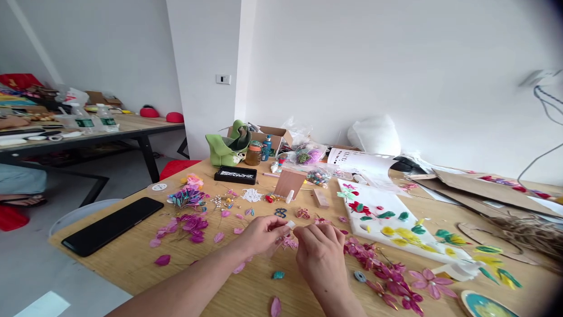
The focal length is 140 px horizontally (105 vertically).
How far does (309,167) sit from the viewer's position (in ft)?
2.553

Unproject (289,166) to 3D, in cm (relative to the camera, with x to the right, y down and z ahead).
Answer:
(3.6, 5.4, 77.0)

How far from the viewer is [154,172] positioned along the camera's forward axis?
1.132m

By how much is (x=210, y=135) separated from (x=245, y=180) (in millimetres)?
272

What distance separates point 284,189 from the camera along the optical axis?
1.596 ft

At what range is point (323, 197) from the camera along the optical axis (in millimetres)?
534

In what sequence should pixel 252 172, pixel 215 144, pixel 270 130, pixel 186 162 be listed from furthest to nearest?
1. pixel 186 162
2. pixel 270 130
3. pixel 252 172
4. pixel 215 144

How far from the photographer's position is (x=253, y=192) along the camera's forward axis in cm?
49.4

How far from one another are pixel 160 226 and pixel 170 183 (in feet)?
0.642

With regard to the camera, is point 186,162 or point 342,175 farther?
point 186,162

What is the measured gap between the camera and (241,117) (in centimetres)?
120.7

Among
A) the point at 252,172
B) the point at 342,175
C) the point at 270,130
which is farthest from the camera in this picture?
the point at 270,130

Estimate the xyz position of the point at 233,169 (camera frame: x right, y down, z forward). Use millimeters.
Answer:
(-213, 65, 600)

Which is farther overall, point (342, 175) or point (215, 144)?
point (342, 175)

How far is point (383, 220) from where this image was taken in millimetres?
489

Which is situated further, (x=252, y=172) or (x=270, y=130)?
(x=270, y=130)

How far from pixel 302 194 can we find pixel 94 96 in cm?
233.8

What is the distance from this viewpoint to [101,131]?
72.0 centimetres

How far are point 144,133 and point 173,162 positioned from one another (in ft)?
1.160

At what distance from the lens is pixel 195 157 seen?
1503 millimetres

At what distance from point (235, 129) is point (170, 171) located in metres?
0.727

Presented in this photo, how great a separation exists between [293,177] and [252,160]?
0.308 meters

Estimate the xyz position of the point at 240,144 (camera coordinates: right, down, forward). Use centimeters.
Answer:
(-21.8, -9.5, 71.7)
